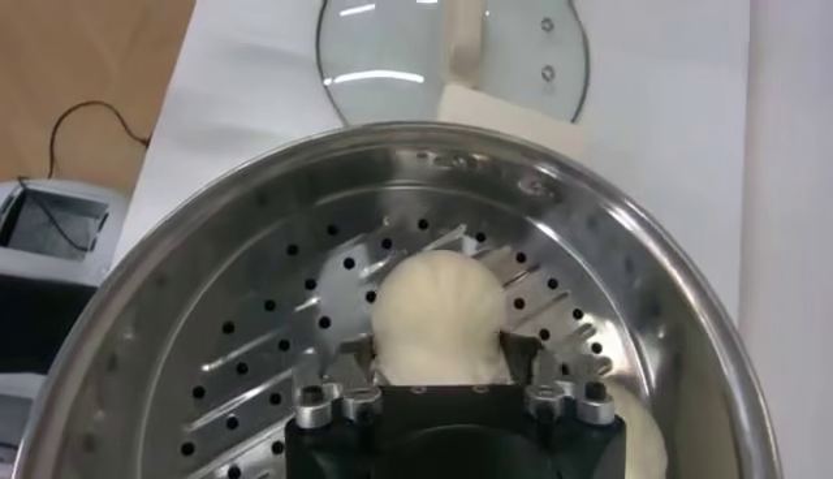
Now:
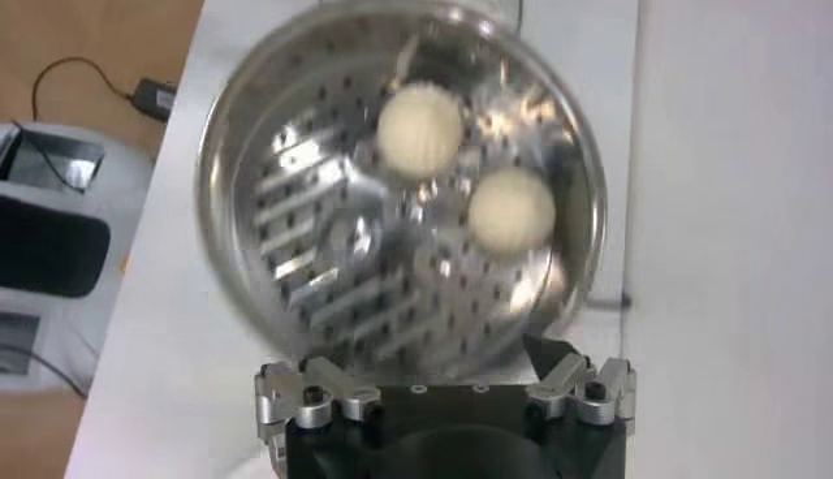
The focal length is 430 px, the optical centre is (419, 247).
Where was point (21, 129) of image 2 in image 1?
[25, 188]
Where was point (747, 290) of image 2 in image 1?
out of view
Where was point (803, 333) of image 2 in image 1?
out of view
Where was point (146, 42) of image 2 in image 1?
[165, 82]
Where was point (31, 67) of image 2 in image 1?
[51, 112]
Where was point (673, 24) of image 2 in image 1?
[818, 82]
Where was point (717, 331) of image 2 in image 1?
out of view
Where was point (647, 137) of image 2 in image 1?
[773, 241]
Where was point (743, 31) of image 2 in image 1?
out of view
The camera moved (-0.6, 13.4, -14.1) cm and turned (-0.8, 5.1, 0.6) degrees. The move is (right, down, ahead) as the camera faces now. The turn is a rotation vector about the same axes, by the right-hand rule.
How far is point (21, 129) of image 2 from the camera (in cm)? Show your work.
Match in image 1: (25, 188)
Lens distortion: small
Corrected for the turn = (25, 188) rotated by (0.8, -5.1, -0.6) degrees = (-54, 181)
Shift in x = -54 - 21 = -75 px
Pixels from centre = -54 - 419 = -473 px
Depth = (focal length * move right - pixels from centre * move ahead) / shift = (430 * (-0.6) - (-473) * (-14.1)) / (-75) = (-258 - 6669.3) / (-75) = -6927.3 / (-75) = 92.4 cm
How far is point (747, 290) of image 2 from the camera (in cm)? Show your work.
Match in image 1: out of view, so can't triangulate
Depth by eye ~ 38.7 cm
